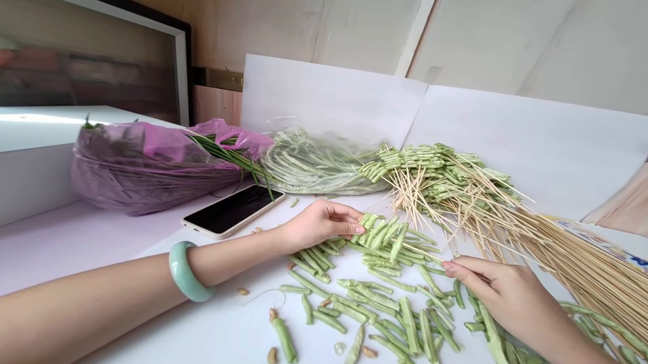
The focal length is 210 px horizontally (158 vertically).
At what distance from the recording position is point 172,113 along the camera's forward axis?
0.646m

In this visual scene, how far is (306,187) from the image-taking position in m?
0.449

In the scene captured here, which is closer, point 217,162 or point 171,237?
point 171,237

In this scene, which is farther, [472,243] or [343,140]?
[343,140]

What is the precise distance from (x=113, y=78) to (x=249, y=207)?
0.547 metres

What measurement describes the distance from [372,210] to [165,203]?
1.165 feet

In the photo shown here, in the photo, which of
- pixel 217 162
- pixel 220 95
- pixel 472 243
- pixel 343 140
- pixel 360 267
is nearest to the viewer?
pixel 360 267

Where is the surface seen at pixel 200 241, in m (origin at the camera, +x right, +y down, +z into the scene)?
(-0.163, 0.101, 0.311)

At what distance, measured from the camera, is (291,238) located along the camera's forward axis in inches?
10.37

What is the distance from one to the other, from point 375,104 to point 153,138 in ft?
1.608

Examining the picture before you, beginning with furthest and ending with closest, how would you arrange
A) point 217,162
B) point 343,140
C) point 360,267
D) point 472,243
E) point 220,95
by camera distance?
1. point 220,95
2. point 343,140
3. point 472,243
4. point 217,162
5. point 360,267

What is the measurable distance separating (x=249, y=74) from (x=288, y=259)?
0.632 m

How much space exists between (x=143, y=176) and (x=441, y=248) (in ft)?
1.520

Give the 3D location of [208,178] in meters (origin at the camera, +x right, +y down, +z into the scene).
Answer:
(-0.196, -0.010, 0.373)

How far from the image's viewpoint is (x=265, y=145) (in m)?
0.475

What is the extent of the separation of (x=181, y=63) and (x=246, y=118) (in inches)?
10.28

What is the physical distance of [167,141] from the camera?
0.272m

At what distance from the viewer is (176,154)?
0.313m

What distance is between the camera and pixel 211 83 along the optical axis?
2.165 ft

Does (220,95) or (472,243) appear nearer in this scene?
(472,243)

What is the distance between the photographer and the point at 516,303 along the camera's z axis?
21.5 cm

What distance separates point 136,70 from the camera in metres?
0.524

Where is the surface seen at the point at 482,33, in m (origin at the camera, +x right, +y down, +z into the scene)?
(0.354, -0.441, 0.385)
